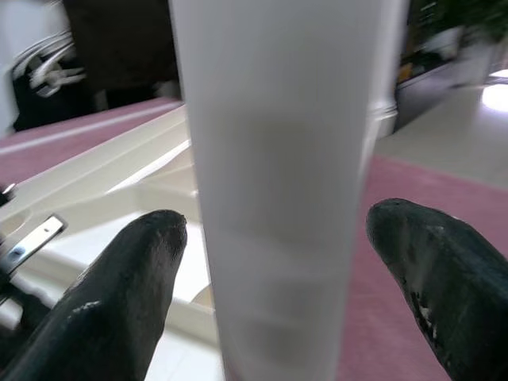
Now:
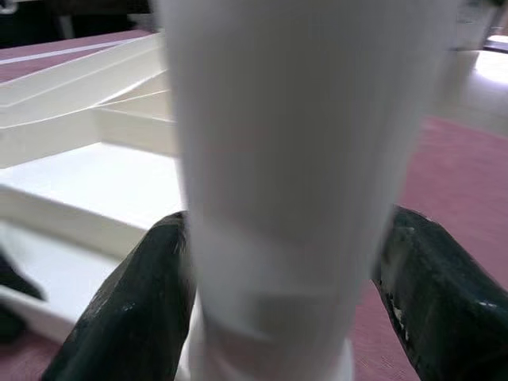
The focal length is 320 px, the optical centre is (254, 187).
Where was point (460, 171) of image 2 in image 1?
hidden
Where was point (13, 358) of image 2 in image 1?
out of view
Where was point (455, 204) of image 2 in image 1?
hidden
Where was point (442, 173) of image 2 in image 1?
hidden
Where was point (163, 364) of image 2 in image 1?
on the gripper
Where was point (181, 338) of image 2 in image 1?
on the gripper
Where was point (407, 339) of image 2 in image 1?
on the gripper
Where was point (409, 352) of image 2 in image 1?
on the gripper
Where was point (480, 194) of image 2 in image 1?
hidden
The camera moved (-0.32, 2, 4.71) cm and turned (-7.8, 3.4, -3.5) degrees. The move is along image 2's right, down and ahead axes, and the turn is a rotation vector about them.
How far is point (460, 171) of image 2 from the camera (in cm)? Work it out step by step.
Match in image 1: hidden, so can't triangulate
Estimated depth: about 29.1 cm
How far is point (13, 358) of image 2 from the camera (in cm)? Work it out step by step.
Match in image 1: out of view, so can't triangulate
Estimated depth: about 12.8 cm
